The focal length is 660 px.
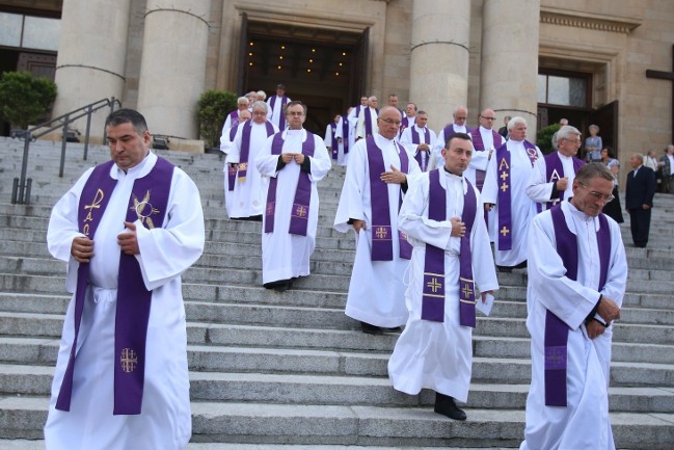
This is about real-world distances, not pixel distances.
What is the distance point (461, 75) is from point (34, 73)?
39.3 feet

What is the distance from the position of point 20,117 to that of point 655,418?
1454 centimetres

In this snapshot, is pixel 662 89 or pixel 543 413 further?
pixel 662 89

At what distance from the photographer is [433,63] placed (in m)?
16.1

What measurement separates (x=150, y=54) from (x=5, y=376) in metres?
12.2

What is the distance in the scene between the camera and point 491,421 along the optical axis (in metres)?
4.84

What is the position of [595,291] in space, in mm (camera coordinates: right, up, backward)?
(1566, -403, -3986)

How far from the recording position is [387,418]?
4713mm

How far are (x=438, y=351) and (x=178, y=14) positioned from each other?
12.9 m

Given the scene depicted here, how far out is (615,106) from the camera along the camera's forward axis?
19.8 meters

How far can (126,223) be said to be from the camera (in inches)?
145

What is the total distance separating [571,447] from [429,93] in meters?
13.0

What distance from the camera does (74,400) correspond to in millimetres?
3674

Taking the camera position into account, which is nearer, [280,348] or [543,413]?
[543,413]

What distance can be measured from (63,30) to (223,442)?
14.2m

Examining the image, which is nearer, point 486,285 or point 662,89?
point 486,285

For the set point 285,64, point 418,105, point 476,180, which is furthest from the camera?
point 285,64

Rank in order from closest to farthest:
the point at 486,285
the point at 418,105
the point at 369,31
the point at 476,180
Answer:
the point at 486,285 < the point at 476,180 < the point at 418,105 < the point at 369,31

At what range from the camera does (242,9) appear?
62.0 feet

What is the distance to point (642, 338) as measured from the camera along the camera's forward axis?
6.94 meters

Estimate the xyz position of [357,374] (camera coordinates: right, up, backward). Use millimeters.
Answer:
(177, -1271, -5625)

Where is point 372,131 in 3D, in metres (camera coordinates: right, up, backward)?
(0.79, 2.07, -14.76)

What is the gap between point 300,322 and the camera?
21.1ft
